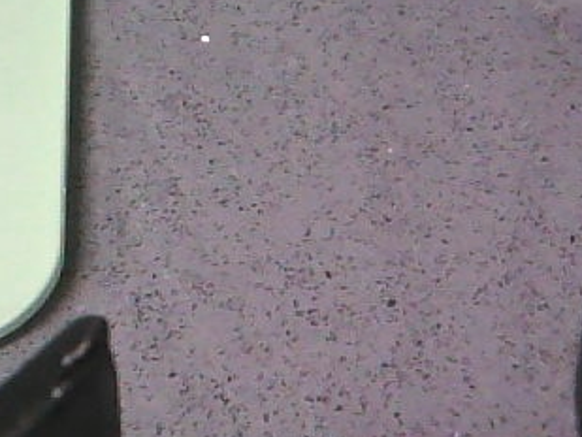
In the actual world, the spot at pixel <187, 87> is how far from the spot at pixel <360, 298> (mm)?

Around 135 mm, point to point.

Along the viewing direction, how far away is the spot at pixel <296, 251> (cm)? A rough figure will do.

Close to 36 cm.

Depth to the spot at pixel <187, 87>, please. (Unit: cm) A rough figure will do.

Close to 42 cm.

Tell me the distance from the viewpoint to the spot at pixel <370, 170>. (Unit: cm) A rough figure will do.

About 38 cm.

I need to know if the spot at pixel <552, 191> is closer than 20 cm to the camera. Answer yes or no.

No.

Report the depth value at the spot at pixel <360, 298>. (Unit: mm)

Close to 350 mm.

